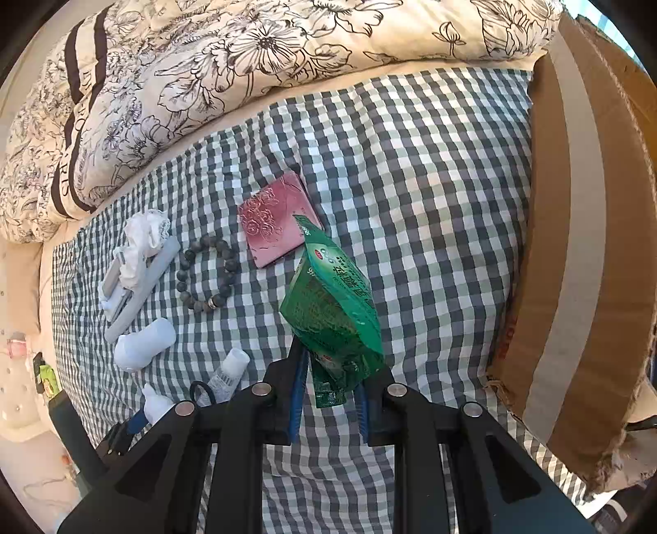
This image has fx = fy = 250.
From the surface at (134, 289) to the surface at (278, 475) it is 25.5 cm.
The distance between the lens and the surface at (321, 279) is 8.4 cm.
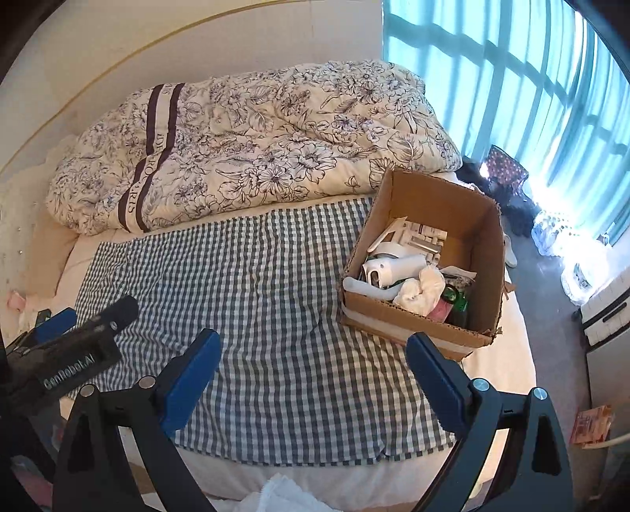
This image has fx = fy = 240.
From the surface at (393, 415) to the surface at (331, 126) it is 68.6 cm.
The distance between the lens and the surface at (496, 145) is 129.4 cm.
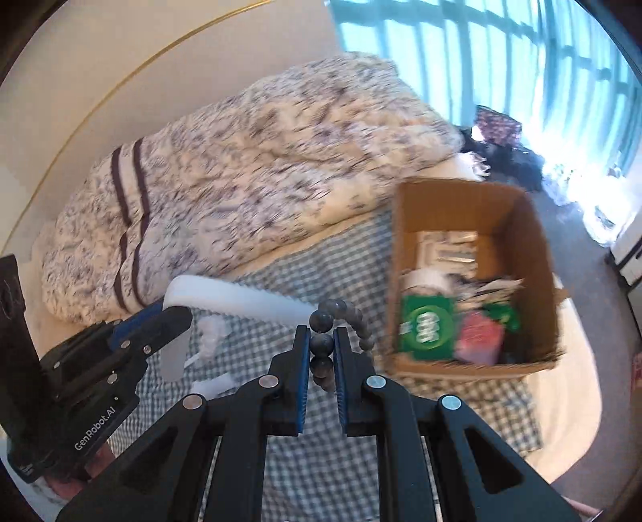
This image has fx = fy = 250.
From the surface at (529, 314) to the surface at (453, 142) it is 44.4 cm.
The distance between the lens and the surface at (470, 146) is 126.7 cm.
